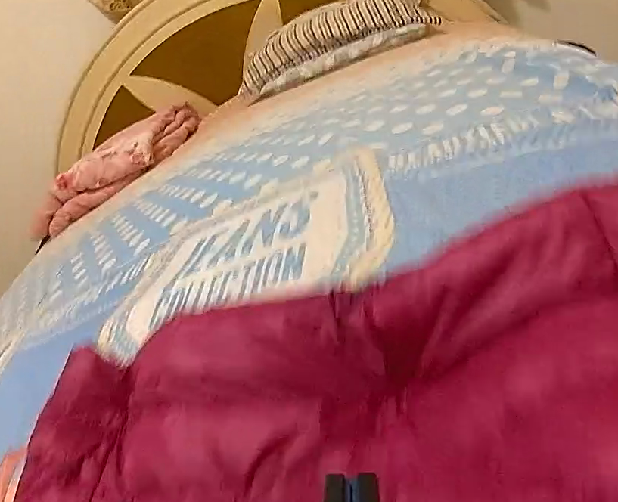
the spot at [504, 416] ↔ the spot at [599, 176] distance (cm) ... 24.5
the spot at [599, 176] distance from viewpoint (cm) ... 30.2
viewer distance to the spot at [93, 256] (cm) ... 79.4
